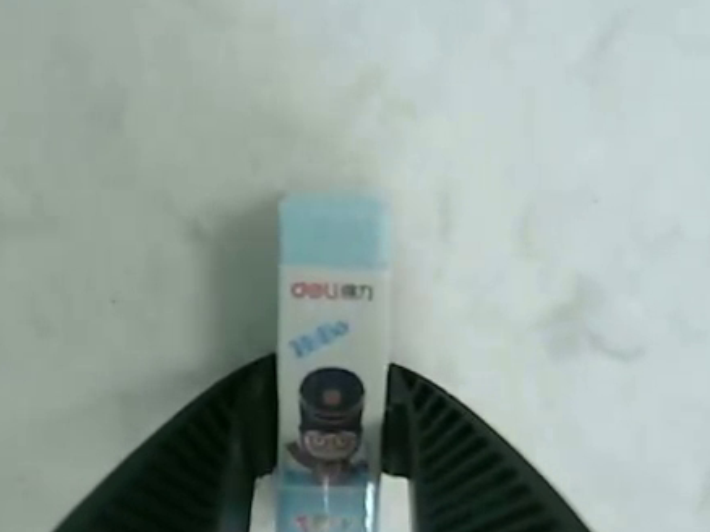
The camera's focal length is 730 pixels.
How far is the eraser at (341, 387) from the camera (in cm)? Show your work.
Actual size ≈ 1.8 cm
Edges: (279, 387), (384, 388)
Size in the image = sqrt((384 - 279)^2 + (388 - 387)^2) = 105 px
Distance from the camera = focal length * actual size / size in the image = 730 * 1.8 / 105 = 12.5 cm
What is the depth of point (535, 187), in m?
0.150
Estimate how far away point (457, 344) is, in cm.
15.3
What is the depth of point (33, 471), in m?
0.150
